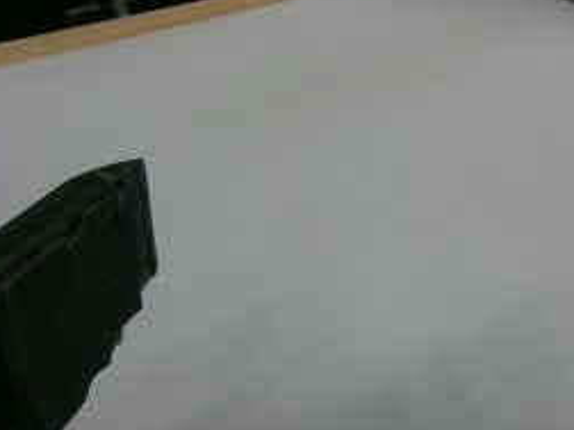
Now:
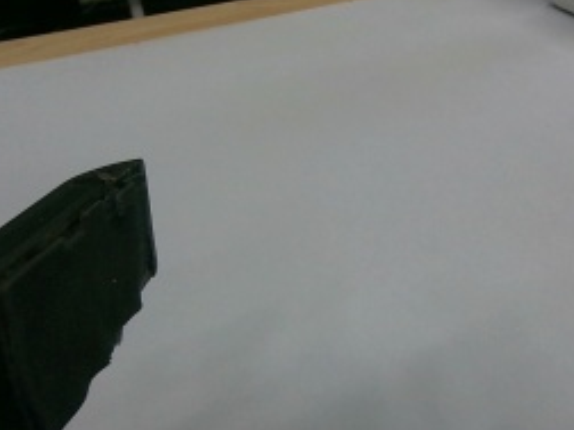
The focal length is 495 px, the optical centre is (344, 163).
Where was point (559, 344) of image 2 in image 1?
[555, 321]
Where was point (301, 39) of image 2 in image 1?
[283, 30]
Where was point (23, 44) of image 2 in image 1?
[0, 49]
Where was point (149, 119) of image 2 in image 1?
[126, 115]
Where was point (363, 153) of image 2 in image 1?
[347, 139]
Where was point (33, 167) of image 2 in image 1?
[5, 168]
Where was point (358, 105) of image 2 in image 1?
[342, 92]
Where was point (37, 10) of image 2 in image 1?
[24, 23]
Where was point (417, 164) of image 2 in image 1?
[403, 147]
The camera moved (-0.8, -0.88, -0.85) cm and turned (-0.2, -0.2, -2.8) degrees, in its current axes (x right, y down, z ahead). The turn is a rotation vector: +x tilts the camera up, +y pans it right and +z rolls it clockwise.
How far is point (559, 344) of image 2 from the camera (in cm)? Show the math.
Match in image 1: (555, 321)
Lens distortion: small
Corrected for the turn = (555, 321) rotated by (0.2, 0.2, 2.8) degrees = (549, 329)
Parallax in y = 329 − 344 = -15 px
Pixels from centre = 329 − 163 = 166 px
Depth = (focal length × move down − pixels from centre × move ahead) ÷ parallax = (495 × (-0.88) − 166 × (-0.85)) ÷ (-15) = (-435.6 − (-141.1)) ÷ (-15) = -294.5 ÷ (-15) = 19.6 cm
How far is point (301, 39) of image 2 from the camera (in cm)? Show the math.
Match in image 1: (283, 30)
Lens distortion: small
Corrected for the turn = (283, 30) rotated by (0.2, 0.2, 2.8) degrees = (291, 25)
Parallax in y = 25 − 39 = -14 px
Pixels from centre = 25 − 163 = -138 px
Depth = (focal length × move down − pixels from centre × move ahead) ÷ parallax = (495 × (-0.88) − (-138) × (-0.85)) ÷ (-14) = (-435.6 − 117.3) ÷ (-14) = -552.9 ÷ (-14) = 39.5 cm
